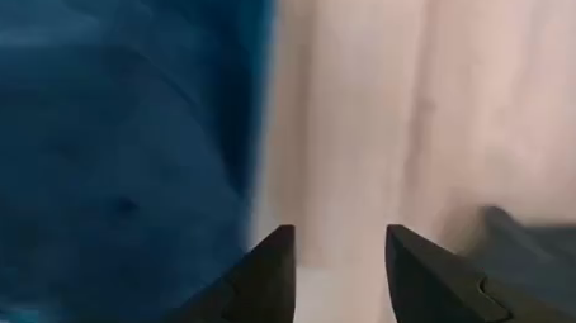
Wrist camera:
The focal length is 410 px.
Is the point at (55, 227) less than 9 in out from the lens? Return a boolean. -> true
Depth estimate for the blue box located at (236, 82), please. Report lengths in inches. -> roughly 9.6 in
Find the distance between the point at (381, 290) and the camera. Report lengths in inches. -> roughly 11.8 in
